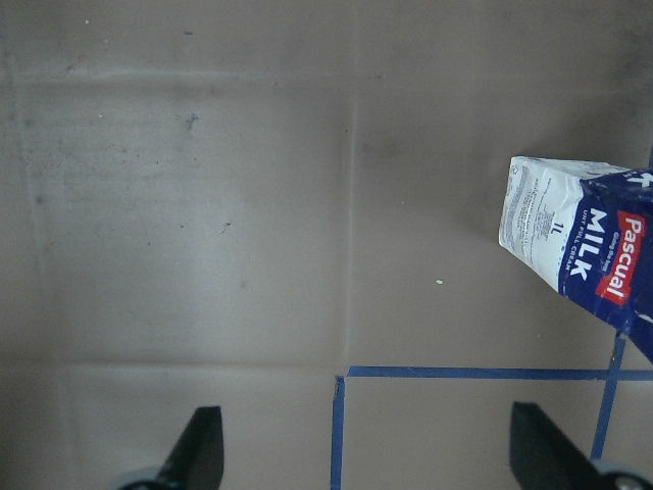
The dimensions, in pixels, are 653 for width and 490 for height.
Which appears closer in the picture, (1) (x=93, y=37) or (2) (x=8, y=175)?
(1) (x=93, y=37)

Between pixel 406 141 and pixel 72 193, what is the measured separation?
264 millimetres

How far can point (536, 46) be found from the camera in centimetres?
34.3

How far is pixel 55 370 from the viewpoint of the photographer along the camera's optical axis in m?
0.415

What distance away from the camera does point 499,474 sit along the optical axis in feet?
1.449

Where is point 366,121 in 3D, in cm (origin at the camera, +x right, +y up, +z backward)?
(2.9, 9.3, -35.8)

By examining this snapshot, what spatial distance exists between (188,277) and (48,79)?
18.0 centimetres

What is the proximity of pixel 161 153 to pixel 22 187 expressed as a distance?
0.115 meters

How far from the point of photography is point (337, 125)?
35.8 cm

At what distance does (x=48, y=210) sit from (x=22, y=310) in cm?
9.3

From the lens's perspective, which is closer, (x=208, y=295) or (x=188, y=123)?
(x=188, y=123)

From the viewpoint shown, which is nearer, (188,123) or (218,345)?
(188,123)

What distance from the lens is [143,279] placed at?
1.285 ft

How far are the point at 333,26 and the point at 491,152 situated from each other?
0.150 metres

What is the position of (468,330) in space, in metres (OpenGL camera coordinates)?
(0.119, -0.072, -0.403)

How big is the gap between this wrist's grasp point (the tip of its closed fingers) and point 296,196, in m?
0.236

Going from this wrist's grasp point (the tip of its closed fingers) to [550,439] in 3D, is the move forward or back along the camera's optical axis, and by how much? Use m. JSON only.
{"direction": "back", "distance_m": 0.039}

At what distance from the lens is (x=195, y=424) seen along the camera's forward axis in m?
0.133

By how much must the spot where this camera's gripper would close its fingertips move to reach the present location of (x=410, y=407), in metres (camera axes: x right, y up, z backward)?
(0.061, -0.087, -0.263)

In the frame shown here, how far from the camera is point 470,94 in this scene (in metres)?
0.352

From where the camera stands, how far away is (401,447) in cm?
43.4

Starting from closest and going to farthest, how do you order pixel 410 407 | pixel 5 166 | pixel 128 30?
pixel 128 30 < pixel 5 166 < pixel 410 407

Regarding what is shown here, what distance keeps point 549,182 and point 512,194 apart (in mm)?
57

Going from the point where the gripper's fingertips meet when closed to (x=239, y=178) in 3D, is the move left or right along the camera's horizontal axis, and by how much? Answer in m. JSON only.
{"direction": "left", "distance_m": 0.081}

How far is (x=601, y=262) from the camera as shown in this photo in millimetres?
245

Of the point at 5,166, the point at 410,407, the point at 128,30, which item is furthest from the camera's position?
the point at 410,407

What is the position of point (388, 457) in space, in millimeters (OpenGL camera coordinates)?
(55, -196, -437)
